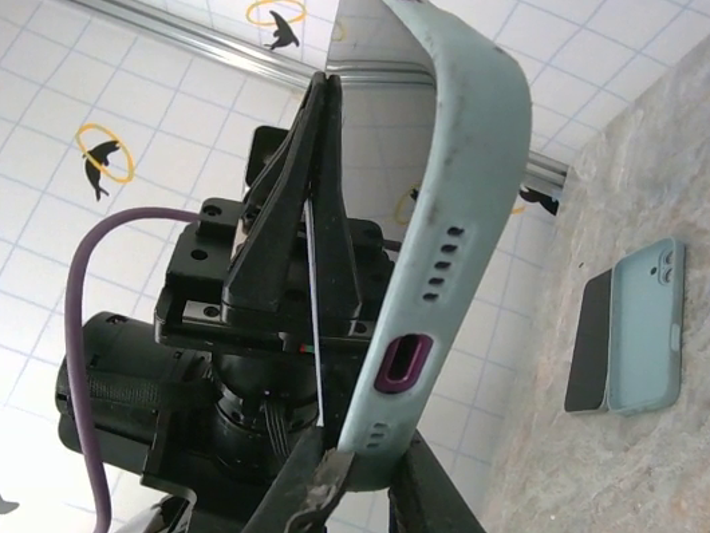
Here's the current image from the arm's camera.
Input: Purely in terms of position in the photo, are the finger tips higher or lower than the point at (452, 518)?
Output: Higher.
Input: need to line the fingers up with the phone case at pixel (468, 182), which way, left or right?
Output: Right.
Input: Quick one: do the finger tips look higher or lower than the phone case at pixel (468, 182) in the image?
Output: Lower.
